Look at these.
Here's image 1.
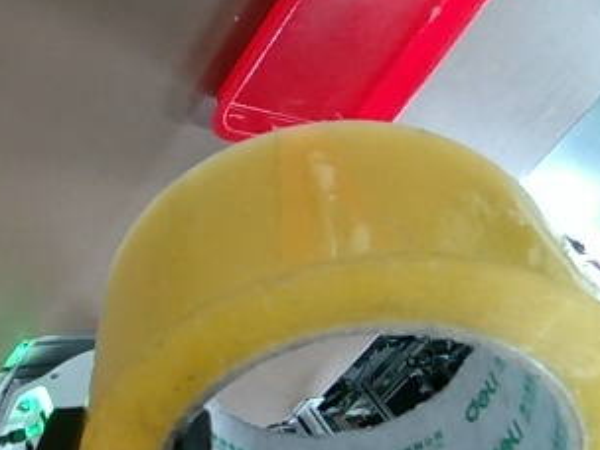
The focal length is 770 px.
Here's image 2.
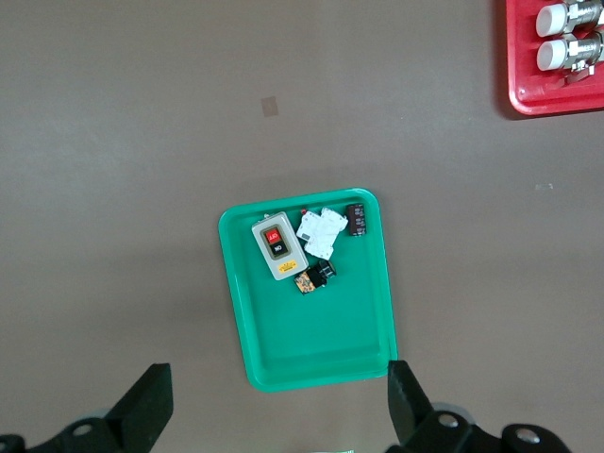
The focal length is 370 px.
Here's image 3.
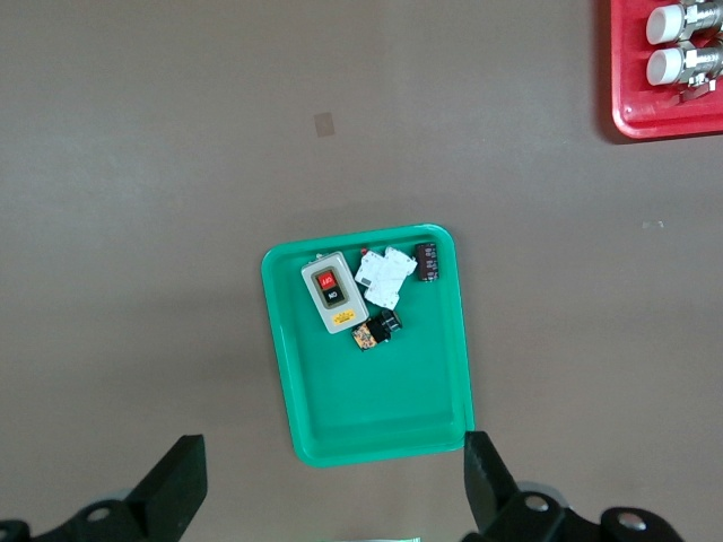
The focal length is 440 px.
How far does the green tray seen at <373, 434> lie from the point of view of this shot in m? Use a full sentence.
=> The z-distance from the camera to the green tray seen at <373, 434> is 0.655 meters.
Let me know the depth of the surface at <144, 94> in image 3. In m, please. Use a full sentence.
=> The z-distance from the camera to the surface at <144, 94> in image 3 is 0.583 meters.
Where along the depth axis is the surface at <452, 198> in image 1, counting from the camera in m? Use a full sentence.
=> The range from the camera to the surface at <452, 198> in image 1 is 0.133 meters.
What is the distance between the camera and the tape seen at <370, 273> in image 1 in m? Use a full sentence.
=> Judging by eye, the tape seen at <370, 273> in image 1 is 0.118 meters from the camera.
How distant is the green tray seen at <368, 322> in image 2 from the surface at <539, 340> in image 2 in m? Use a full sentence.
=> The vector from the surface at <539, 340> in image 2 to the green tray seen at <368, 322> in image 2 has a length of 0.313 meters.
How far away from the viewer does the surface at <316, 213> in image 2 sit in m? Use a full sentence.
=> From where the picture was taken, the surface at <316, 213> in image 2 is about 0.606 meters away.
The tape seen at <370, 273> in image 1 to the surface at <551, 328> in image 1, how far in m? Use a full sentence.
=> The distance separating the tape seen at <370, 273> in image 1 and the surface at <551, 328> in image 1 is roughly 0.032 meters.
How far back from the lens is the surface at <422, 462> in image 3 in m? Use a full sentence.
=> Judging by eye, the surface at <422, 462> in image 3 is 0.670 meters from the camera.
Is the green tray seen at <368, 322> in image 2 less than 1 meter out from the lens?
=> yes
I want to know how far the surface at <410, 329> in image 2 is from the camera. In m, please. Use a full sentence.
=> The picture puts the surface at <410, 329> in image 2 at a depth of 0.652 meters.
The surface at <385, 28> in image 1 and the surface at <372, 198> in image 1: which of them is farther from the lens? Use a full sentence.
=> Between the surface at <372, 198> in image 1 and the surface at <385, 28> in image 1, the one that lies farther from the camera is the surface at <385, 28> in image 1.
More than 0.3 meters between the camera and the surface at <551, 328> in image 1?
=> no
